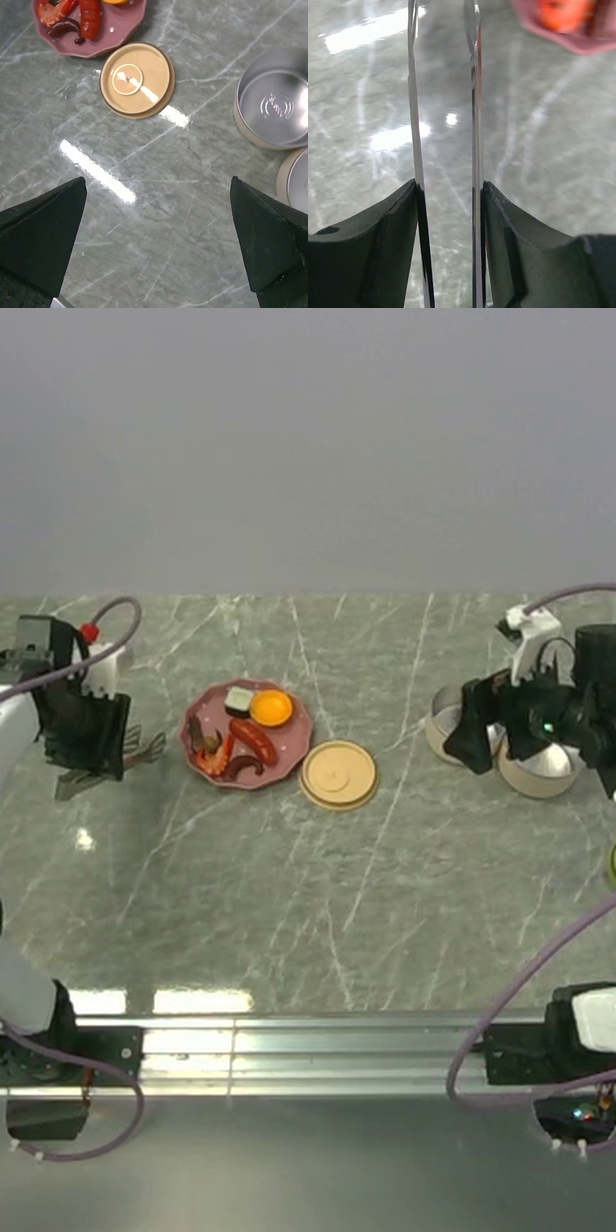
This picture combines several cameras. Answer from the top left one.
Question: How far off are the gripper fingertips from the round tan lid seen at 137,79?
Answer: 0.256 meters

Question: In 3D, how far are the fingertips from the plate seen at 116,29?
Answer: 0.321 meters

